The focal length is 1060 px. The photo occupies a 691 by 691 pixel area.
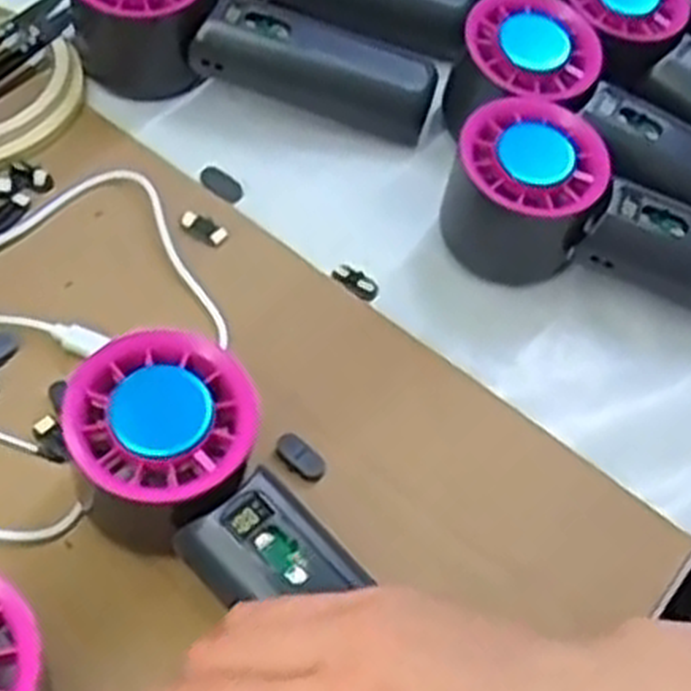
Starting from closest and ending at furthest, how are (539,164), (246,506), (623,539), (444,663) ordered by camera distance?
(444,663) < (246,506) < (623,539) < (539,164)

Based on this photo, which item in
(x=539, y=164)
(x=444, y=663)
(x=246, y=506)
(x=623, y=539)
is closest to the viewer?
(x=444, y=663)

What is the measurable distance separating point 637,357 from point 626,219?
0.057 metres

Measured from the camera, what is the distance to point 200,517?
327mm

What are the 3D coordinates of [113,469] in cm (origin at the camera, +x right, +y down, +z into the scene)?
(-6.9, 3.7, 32.0)

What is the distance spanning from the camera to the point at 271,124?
432 mm

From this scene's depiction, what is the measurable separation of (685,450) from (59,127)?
0.274 metres

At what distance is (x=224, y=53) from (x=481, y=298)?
0.485 ft

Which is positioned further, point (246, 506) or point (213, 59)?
point (213, 59)

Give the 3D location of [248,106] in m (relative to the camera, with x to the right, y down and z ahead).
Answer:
(-0.040, -0.098, 0.435)

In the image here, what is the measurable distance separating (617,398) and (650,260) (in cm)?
5.5

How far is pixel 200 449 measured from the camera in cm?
32.3

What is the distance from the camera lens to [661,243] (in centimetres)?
40.0

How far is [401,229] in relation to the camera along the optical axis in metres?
0.426

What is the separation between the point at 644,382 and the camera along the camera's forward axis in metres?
0.415

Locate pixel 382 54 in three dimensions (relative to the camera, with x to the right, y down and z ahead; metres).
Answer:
(0.016, -0.121, 0.440)

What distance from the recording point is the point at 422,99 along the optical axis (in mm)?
431

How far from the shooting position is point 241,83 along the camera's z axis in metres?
0.438

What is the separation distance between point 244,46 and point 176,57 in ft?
0.094

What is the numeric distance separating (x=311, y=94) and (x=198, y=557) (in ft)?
0.672

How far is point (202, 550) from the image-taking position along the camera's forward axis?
32.3 centimetres

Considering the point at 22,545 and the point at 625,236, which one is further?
the point at 625,236

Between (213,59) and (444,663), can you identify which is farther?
(213,59)
